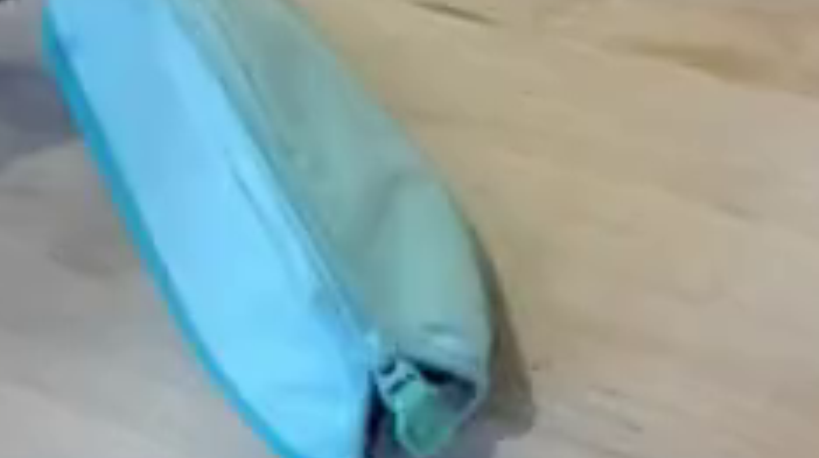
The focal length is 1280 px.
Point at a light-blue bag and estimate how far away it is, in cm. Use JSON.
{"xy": [288, 211], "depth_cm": 34.7}
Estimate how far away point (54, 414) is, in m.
0.438
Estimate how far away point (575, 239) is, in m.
0.417
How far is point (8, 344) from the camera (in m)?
0.450
